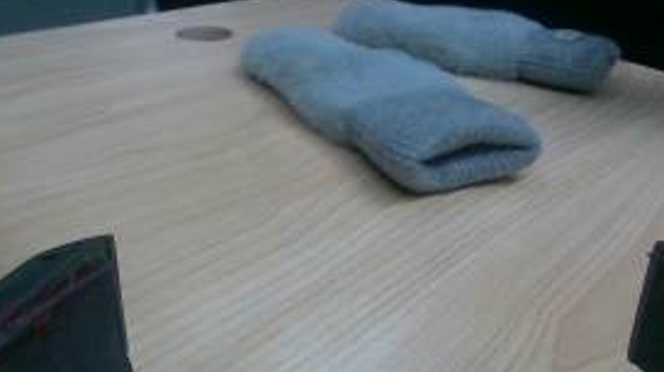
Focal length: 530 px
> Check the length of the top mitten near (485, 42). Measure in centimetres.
21.3
